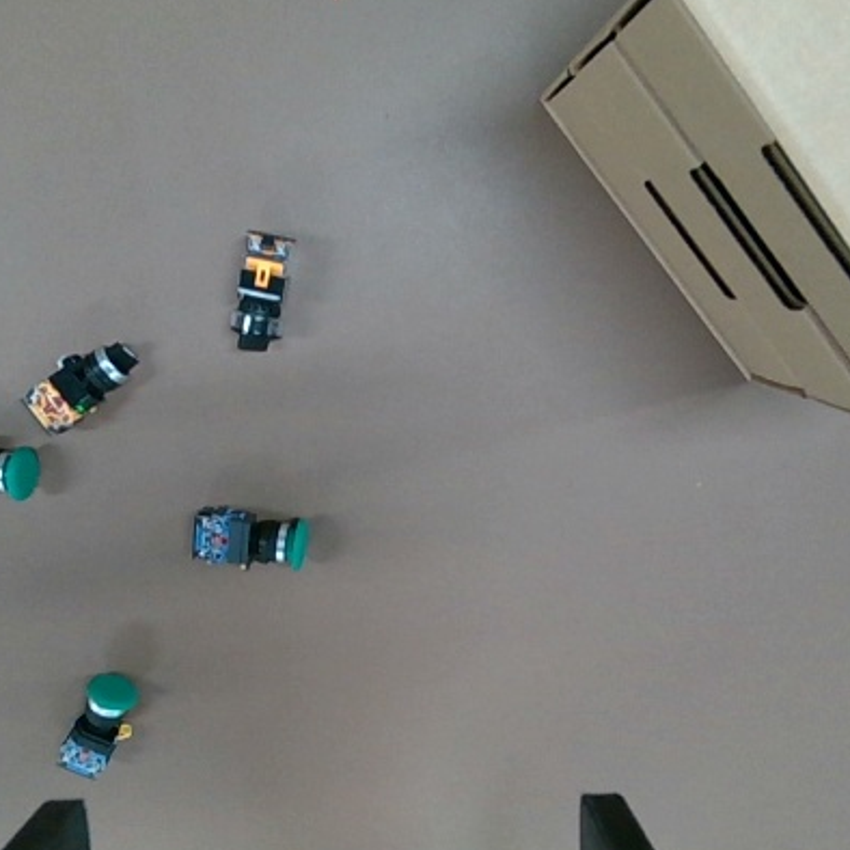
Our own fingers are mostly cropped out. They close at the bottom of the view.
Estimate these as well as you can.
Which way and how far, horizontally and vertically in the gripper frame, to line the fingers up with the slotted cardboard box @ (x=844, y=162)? right: 7.3 in, up: 6.8 in
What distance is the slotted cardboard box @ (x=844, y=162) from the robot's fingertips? 12.0 in
